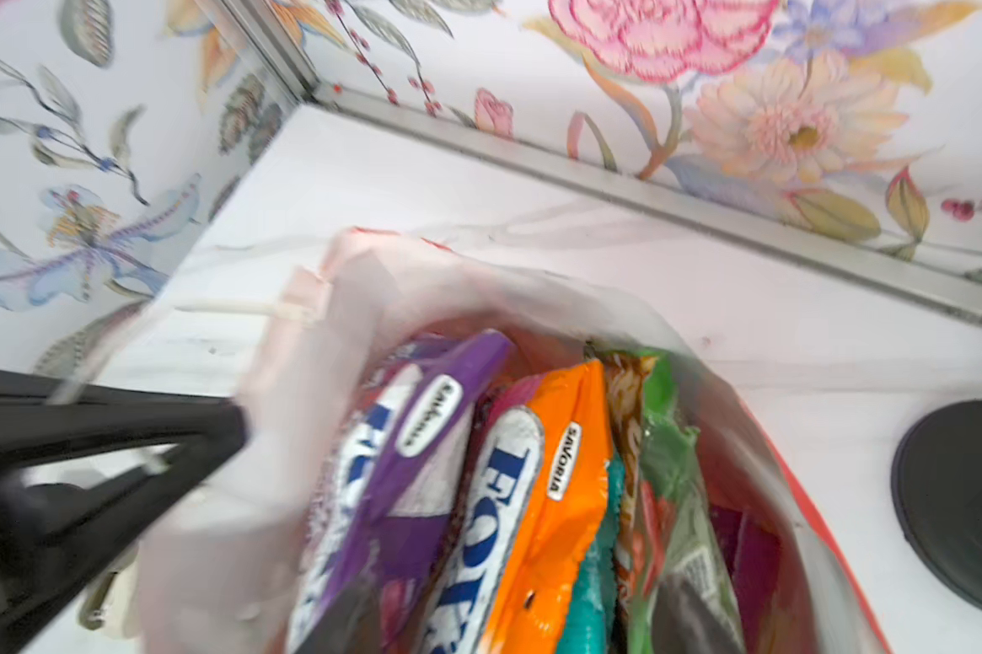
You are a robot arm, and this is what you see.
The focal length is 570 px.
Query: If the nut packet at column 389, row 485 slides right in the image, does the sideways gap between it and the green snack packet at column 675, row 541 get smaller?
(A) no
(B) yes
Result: B
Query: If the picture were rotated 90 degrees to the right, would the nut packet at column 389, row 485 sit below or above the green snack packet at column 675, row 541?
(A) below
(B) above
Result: B
